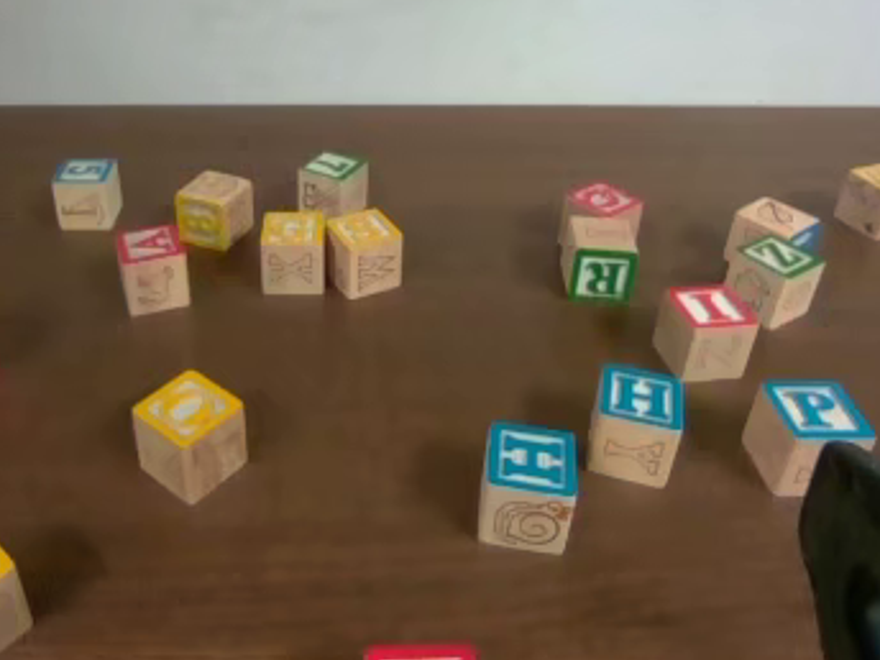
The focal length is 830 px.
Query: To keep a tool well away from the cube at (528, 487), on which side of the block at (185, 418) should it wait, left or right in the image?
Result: left
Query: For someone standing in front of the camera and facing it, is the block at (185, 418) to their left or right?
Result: right
